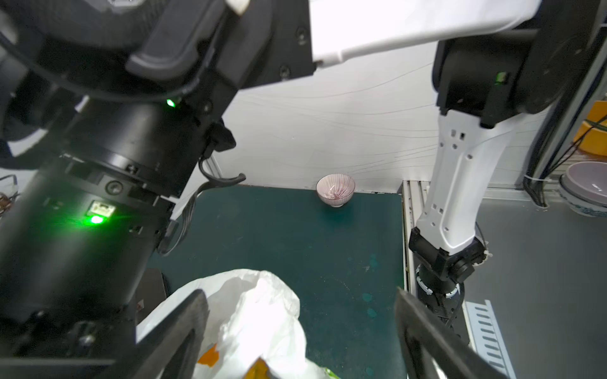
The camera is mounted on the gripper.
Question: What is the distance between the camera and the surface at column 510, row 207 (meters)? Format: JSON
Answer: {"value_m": 0.510}

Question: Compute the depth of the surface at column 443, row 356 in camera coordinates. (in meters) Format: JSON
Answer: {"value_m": 0.064}

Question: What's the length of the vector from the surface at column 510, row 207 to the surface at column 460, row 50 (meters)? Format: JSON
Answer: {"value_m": 0.510}

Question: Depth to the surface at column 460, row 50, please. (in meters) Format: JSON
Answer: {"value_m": 0.192}

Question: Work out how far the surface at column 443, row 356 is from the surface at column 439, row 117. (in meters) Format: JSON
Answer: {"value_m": 0.247}

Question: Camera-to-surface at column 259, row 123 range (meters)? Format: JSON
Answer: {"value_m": 0.699}

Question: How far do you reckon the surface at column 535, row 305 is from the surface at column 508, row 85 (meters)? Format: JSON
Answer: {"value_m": 0.396}

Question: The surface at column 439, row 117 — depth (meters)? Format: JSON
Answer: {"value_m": 0.246}

